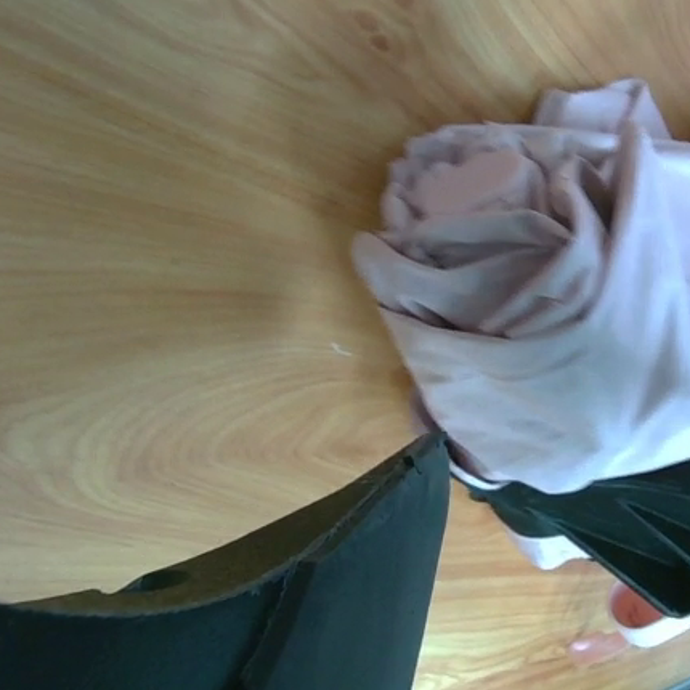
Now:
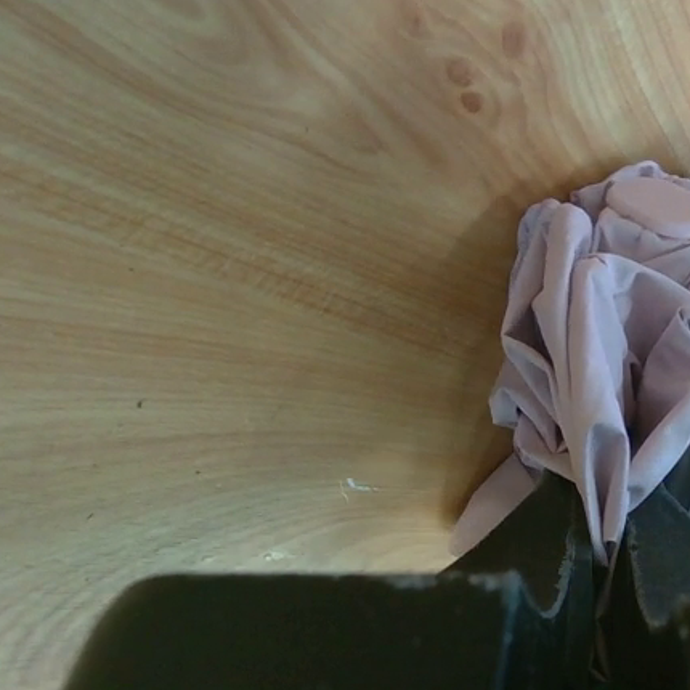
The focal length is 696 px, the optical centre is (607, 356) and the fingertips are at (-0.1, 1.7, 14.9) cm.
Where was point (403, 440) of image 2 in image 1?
[370, 314]
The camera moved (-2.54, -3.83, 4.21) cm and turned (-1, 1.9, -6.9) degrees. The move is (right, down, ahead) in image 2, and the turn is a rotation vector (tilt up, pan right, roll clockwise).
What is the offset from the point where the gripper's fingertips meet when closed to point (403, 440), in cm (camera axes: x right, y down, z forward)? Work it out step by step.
In image 1: (370, 314)
Lens distortion: small
Without the rotation = (370, 314) rotated by (1, -1.9, 6.9) degrees = (351, 271)
Disparity in y = 271 - 440 = -169 px
Pixels from centre = 271 - 356 = -85 px
Depth = (focal length * move down - pixels from centre * move ahead) / disparity = (696 * (-3.83) - (-85) * 4.21) / (-169) = (-2665.68 - (-357.85)) / (-169) = -2307.83 / (-169) = 13.7 cm
Right of the camera = (x - centre x) * depth / focal length = (403 - 607) * 13.7 / 696 = -4.0 cm
Down from the camera = (y - centre y) * depth / focal length = (440 - 356) * 13.7 / 696 = 1.7 cm
Offset = (right, down, depth) - fingertips = (-4.0, 1.7, 13.7) - (-0.1, 1.7, 14.9) = (-3.9, 0.0, -1.2) cm
Would closing now pinch that exact spot? maybe
